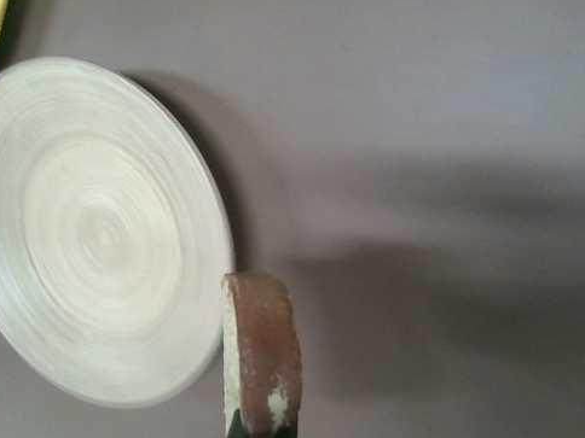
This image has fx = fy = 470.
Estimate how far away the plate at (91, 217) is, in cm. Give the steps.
True size ≈ 29.9 cm
Edge pixels: (21, 64), (164, 398)
Apparent size = sqrt((164 - 21)^2 + (398 - 64)^2) = 363 px
Distance = focal length * true size / apparent size = 470 * 29.9 / 363 = 38.7 cm
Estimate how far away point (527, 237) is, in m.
0.301
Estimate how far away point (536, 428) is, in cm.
33.0
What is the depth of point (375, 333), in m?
0.359
